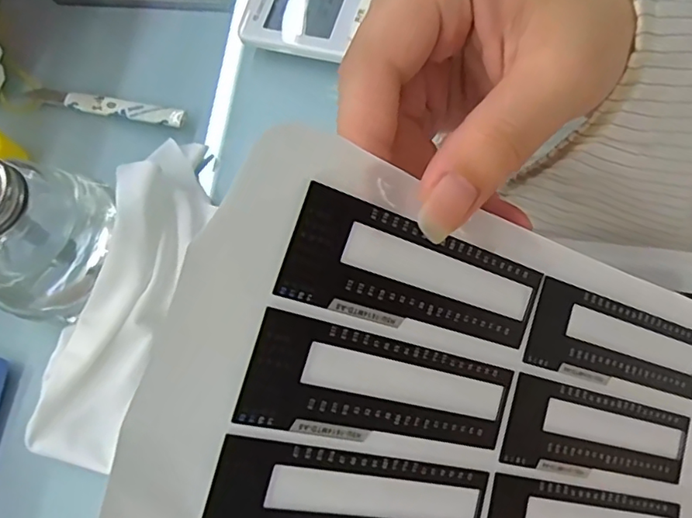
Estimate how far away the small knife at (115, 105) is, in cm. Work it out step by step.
Edge pixels: (26, 93), (184, 119)
Actual span across the view: about 9.9 cm
Span in pixels = sqrt((184 - 26)^2 + (119 - 93)^2) = 160 px
Focal length: about 560 px
Depth = focal length * actual span / span in pixels = 560 * 9.9 / 160 = 34.6 cm
